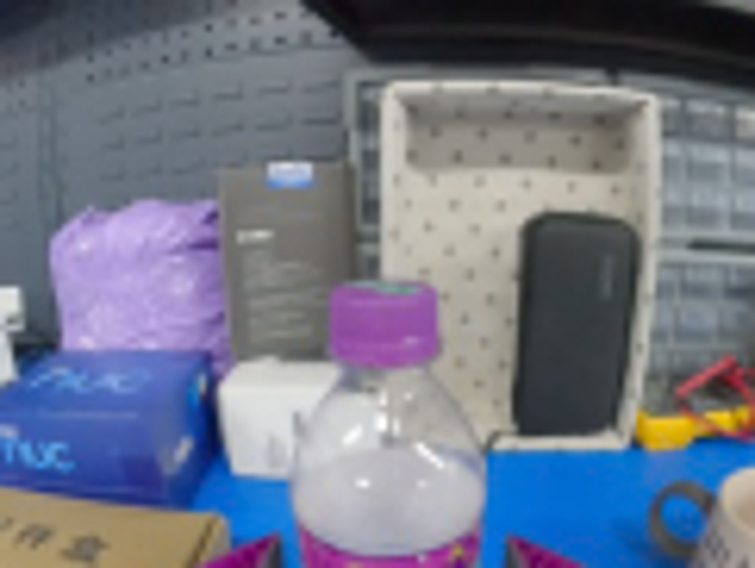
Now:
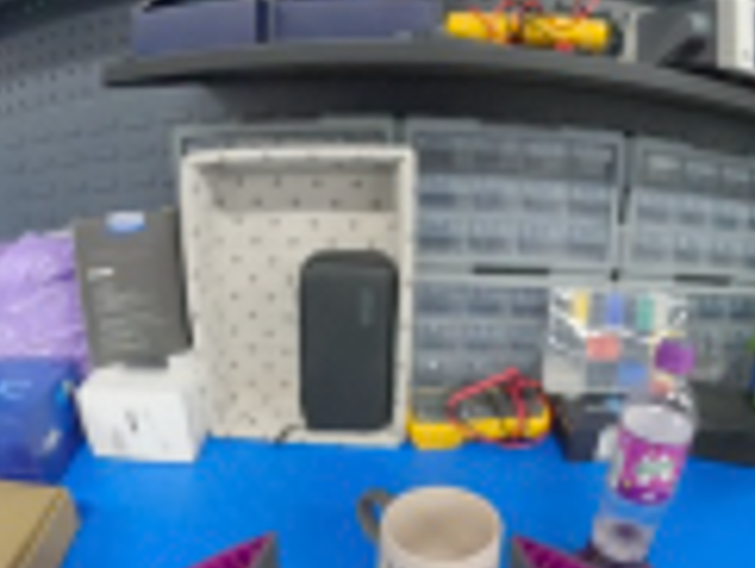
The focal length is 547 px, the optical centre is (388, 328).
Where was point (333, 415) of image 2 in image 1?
[551, 414]
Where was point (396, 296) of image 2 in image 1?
[638, 263]
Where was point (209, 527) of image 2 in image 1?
hidden
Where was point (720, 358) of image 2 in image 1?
out of view
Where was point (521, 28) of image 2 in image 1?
out of view
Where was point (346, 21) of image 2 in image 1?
out of view
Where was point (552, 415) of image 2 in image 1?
out of view
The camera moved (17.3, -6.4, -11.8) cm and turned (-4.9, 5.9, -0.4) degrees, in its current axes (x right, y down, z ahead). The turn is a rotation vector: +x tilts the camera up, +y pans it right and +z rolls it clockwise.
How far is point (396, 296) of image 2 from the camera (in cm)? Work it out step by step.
Same point in image 1: (638, 263)
Lens distortion: too large to triangulate
Depth by eye ≈ 60.0 cm
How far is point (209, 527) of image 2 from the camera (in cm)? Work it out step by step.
Same point in image 1: hidden, so can't triangulate
Depth by eye ≈ 50.6 cm
